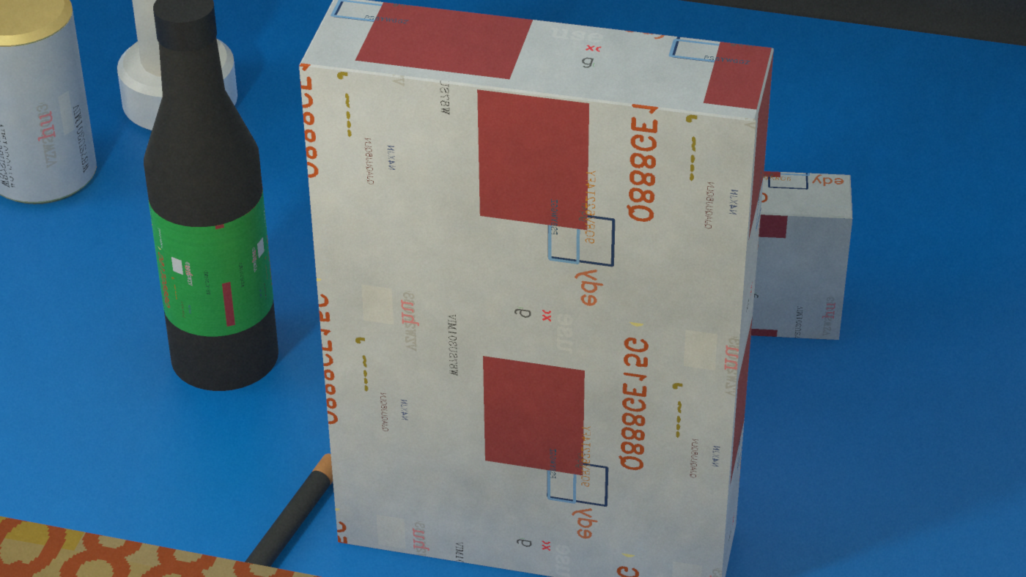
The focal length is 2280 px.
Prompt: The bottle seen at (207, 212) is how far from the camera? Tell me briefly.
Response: The bottle seen at (207, 212) sits about 117.4 cm away.

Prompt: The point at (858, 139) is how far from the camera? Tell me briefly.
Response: The point at (858, 139) sits about 142.8 cm away.

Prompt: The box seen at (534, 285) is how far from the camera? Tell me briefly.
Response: The box seen at (534, 285) sits about 102.6 cm away.

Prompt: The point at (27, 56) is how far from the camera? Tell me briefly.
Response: The point at (27, 56) sits about 131.1 cm away.

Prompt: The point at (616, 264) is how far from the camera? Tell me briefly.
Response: The point at (616, 264) sits about 100.7 cm away.

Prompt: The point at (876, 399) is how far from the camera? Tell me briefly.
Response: The point at (876, 399) sits about 124.5 cm away.

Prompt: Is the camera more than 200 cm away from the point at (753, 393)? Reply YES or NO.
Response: NO.

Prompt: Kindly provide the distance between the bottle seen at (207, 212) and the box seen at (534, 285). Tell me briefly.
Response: Roughly 22.7 cm in a straight line.

